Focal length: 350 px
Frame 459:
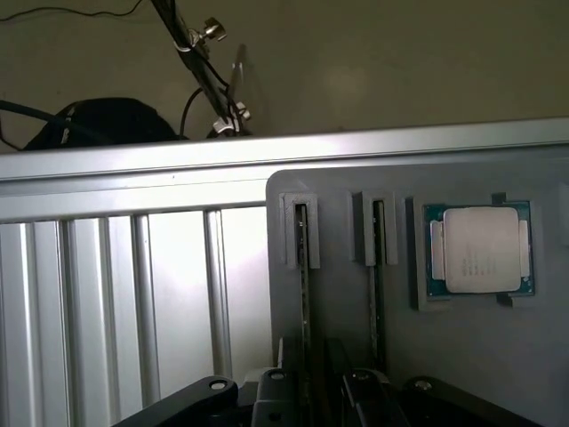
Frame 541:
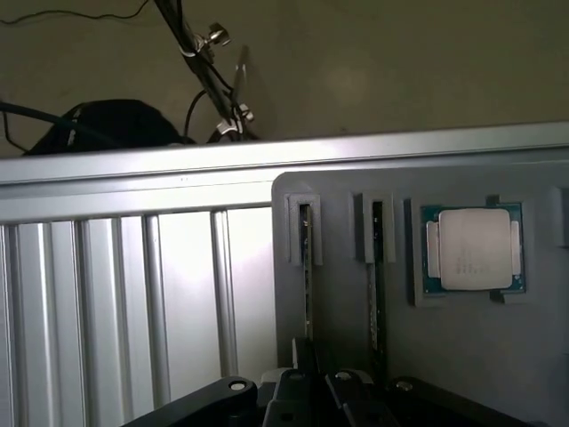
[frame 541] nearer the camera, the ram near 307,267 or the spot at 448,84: the ram near 307,267
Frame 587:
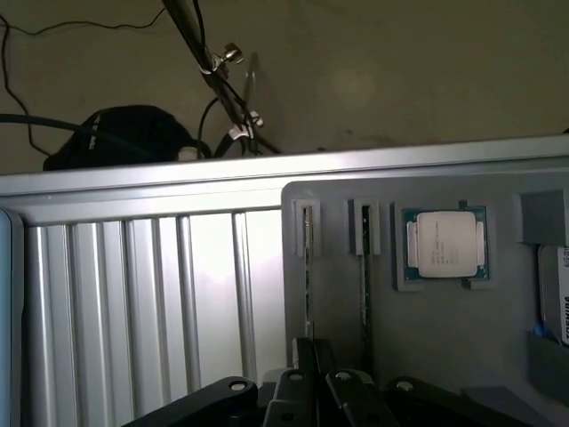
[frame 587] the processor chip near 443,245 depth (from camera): 0.222m
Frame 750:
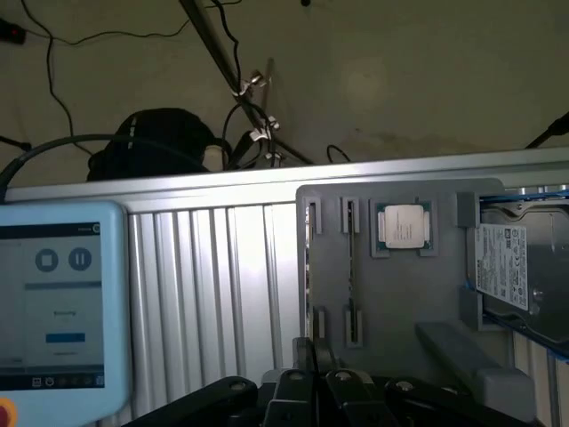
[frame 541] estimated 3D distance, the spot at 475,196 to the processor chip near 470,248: 0.030m
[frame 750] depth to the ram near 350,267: 0.353m
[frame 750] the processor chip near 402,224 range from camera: 0.339m
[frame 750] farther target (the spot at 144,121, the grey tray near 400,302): the spot at 144,121
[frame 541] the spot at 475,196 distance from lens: 0.188m
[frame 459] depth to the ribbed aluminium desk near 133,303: 0.188m
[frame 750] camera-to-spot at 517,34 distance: 1.188m
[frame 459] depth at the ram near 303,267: 0.165m
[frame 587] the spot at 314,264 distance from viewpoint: 0.234m
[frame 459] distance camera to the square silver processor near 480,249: 0.170m
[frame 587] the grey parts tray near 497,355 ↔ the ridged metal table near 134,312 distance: 0.250m
